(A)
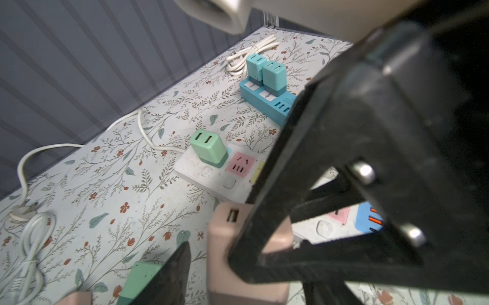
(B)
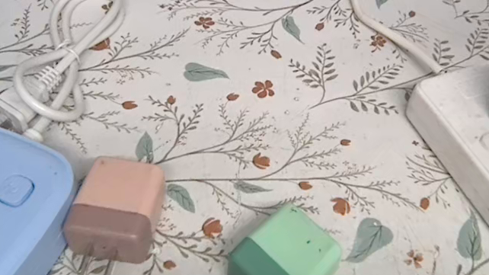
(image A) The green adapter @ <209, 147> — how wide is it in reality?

Approximately 0.057 metres.

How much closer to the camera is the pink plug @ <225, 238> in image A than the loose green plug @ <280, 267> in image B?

0.173 metres.

